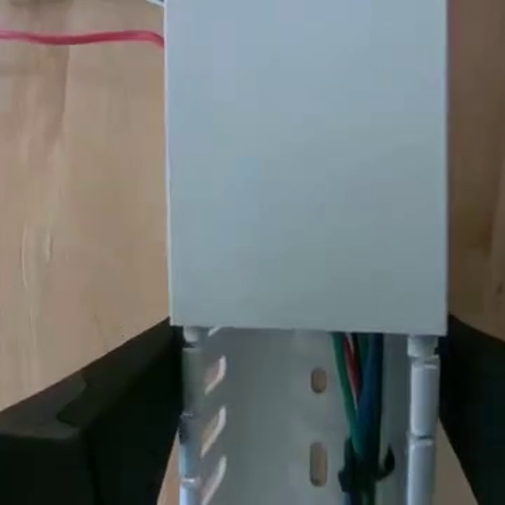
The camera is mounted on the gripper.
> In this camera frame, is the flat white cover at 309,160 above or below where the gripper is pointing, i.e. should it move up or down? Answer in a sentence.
Go up to aim at the flat white cover at 309,160.
